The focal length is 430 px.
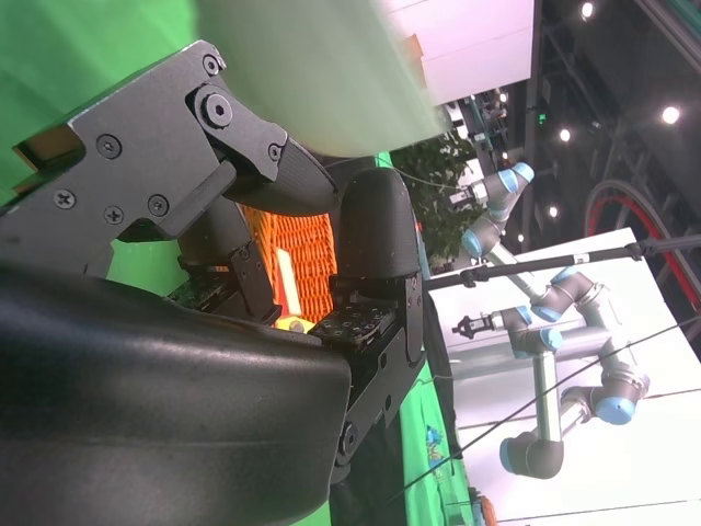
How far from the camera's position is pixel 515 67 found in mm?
2931

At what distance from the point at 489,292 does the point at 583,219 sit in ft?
14.707

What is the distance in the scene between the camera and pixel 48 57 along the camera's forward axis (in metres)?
0.282

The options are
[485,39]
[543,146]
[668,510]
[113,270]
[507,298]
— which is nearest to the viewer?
[113,270]

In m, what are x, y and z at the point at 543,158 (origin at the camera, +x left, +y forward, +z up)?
(-2.676, 6.035, 1.471)

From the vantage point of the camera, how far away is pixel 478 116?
6154mm

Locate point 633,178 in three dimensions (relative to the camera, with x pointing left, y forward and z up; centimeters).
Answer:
(-322.0, 489.2, 96.9)

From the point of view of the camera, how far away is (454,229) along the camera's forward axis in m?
5.068

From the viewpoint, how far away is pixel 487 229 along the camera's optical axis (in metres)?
1.744

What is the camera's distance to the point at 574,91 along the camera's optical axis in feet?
18.689

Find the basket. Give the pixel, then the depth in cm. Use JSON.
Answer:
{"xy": [301, 256], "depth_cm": 52.9}

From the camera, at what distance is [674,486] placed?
167.9cm

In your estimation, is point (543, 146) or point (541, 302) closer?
point (541, 302)

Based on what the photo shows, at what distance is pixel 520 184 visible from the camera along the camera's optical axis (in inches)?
53.68

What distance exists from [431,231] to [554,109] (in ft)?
9.180

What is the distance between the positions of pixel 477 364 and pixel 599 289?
58.3cm

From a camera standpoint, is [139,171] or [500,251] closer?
[139,171]

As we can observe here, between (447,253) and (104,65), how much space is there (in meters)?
5.282
